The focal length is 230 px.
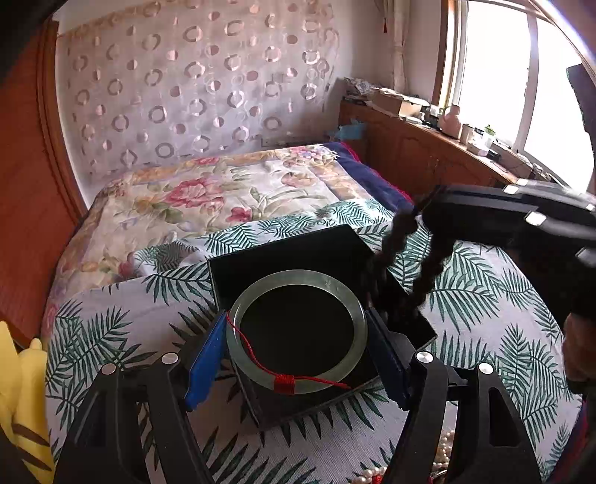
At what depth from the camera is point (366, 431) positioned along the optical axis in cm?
12.8

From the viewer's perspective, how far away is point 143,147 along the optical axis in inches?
55.07

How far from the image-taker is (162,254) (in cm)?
56.4

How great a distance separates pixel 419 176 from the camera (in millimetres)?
1310

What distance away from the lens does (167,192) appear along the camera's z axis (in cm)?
88.6

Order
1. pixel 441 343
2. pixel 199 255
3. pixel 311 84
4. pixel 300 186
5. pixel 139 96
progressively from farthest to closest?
pixel 311 84 → pixel 139 96 → pixel 300 186 → pixel 199 255 → pixel 441 343

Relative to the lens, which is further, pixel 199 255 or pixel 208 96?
pixel 208 96

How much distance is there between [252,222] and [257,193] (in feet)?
0.77

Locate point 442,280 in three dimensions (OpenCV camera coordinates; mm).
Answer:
(175, 33, 236)

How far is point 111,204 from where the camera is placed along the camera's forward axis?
74.8 cm

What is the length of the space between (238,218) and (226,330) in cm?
68.8

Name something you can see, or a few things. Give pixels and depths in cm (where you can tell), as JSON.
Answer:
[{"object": "yellow plush", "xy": [22, 390]}, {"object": "pale green jade bangle", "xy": [357, 317]}, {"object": "open black box", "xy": [282, 249], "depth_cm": 18.6}]

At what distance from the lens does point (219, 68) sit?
1236 millimetres

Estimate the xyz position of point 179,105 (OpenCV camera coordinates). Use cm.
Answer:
(-90.8, -113.8, 131.1)

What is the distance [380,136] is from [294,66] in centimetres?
91.3

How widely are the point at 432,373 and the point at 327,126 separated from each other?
7.266ft

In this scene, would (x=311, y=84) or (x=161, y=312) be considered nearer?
(x=161, y=312)

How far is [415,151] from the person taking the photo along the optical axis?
1.27m
